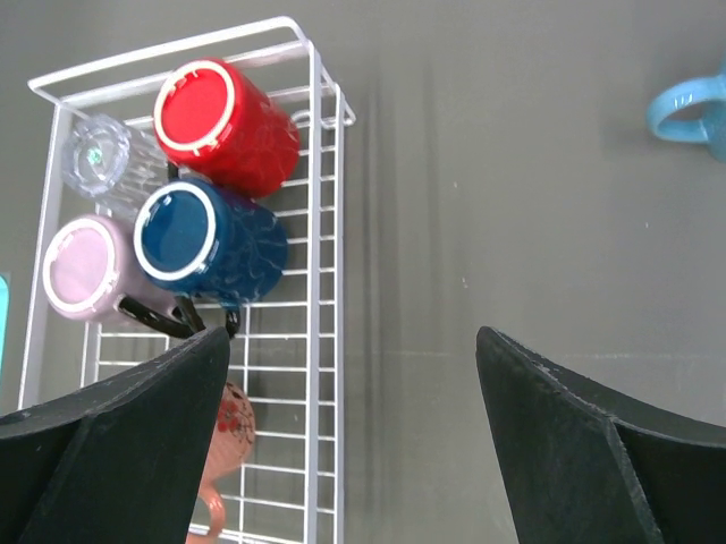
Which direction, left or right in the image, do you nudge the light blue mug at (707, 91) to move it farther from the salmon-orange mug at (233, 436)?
right
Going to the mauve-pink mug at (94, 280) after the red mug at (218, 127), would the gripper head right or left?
left
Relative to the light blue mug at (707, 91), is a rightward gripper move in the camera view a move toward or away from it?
toward
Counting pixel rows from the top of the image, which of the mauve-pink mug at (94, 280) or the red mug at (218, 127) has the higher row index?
the mauve-pink mug
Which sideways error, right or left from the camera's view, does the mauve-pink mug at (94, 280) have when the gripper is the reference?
left
